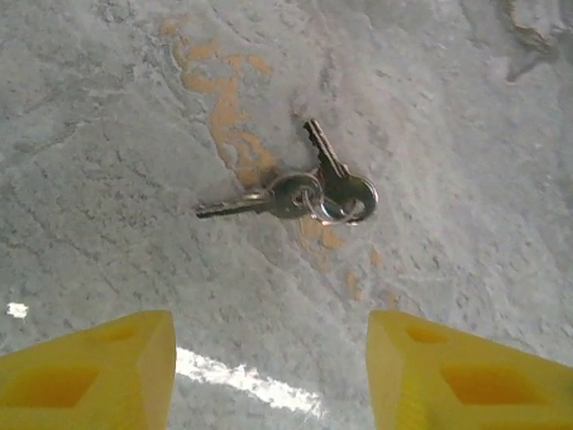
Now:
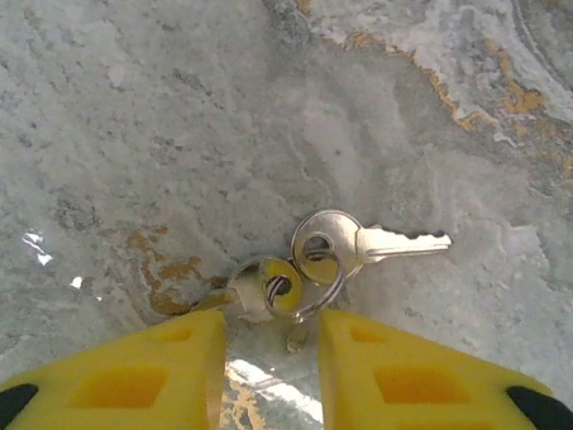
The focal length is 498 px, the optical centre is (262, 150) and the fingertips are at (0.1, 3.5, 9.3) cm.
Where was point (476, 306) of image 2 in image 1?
[426, 65]
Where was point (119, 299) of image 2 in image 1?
[157, 81]
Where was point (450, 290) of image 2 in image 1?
[407, 53]
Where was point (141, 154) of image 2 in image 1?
out of view
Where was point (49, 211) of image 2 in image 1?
[92, 8]
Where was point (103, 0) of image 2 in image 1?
out of view
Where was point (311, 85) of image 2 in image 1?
out of view
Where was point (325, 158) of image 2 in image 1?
out of view
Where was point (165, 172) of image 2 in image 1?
out of view
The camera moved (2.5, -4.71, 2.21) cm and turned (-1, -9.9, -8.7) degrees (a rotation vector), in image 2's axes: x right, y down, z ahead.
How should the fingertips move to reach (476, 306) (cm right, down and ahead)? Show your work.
Match in image 1: (426, 65)
Lens distortion: small
Without the rotation = (426, 65) rotated by (1, 9.9, 8.7) degrees = (542, 84)
Shift in y = 84 − 306 = -222 px
Pixels from centre = 84 − 150 = -66 px
Depth = (focal length × move down − pixels from centre × move ahead) / shift = (498 × (-4.71) − (-66) × 2.21) / (-222) = (-2345.58 − (-145.86)) / (-222) = -2199.72 / (-222) = 9.9 cm
Right of the camera = (x − centre x) × depth / focal length = (476 − 262) × 9.9 / 498 = 4.3 cm
Down from the camera = (y − centre y) × depth / focal length = (306 − 150) × 9.9 / 498 = 3.1 cm
Offset = (right, down, depth) − fingertips = (4.3, 3.1, 9.9) − (0.1, 3.5, 9.3) = (4.2, -0.4, 0.6) cm
Would the fingertips close on that exact spot? maybe
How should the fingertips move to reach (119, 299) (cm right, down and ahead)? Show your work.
Match in image 1: (157, 81)
Lens distortion: small
Without the rotation = (157, 81) rotated by (1, 9.9, 8.7) degrees = (256, 65)
Shift in y = 65 − 299 = -234 px
Pixels from centre = 65 − 150 = -85 px
Depth = (focal length × move down − pixels from centre × move ahead) / shift = (498 × (-4.71) − (-85) × 2.21) / (-234) = (-2345.58 − (-187.85)) / (-234) = -2157.73 / (-234) = 9.2 cm
Right of the camera = (x − centre x) × depth / focal length = (119 − 262) × 9.2 / 498 = -2.6 cm
Down from the camera = (y − centre y) × depth / focal length = (299 − 150) × 9.2 / 498 = 2.8 cm
Offset = (right, down, depth) − fingertips = (-2.6, 2.8, 9.2) − (0.1, 3.5, 9.3) = (-2.7, -0.7, -0.1) cm
Would the fingertips close on that exact spot? maybe
